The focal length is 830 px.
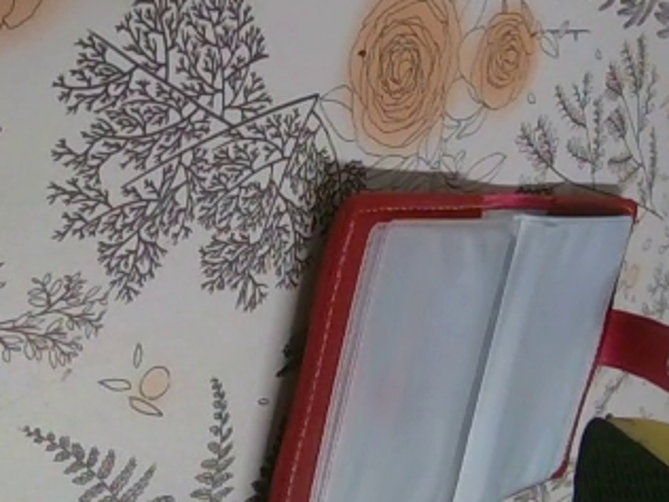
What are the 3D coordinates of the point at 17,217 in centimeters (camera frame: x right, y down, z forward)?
(-5.2, -0.5, 13.1)

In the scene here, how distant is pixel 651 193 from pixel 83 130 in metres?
0.244

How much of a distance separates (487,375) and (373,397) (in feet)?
0.171

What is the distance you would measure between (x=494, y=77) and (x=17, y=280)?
0.453 ft

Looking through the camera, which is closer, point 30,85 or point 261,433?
point 30,85

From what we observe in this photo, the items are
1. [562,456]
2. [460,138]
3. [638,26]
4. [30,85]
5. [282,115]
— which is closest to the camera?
[30,85]

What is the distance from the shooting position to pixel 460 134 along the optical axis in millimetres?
218

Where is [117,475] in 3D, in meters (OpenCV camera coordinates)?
(-0.044, 0.045, 0.166)

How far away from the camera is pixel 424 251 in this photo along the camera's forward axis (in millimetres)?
203

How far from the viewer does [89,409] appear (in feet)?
0.510

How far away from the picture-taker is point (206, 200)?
0.161 meters

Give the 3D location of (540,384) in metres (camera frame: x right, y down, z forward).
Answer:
(0.064, 0.041, 0.275)

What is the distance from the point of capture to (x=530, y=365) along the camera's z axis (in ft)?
0.869

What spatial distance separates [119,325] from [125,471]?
33 mm

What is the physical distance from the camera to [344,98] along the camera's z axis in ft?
0.592

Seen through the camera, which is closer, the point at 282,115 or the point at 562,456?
the point at 282,115

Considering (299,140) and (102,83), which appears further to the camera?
(299,140)

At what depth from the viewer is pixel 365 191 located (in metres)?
0.196

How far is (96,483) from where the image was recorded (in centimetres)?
16.3

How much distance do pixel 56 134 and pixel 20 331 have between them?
0.035 meters

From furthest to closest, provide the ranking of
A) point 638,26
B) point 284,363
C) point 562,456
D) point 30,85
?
point 562,456, point 638,26, point 284,363, point 30,85

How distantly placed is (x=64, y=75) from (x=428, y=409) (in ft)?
0.455

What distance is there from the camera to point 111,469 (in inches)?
6.47
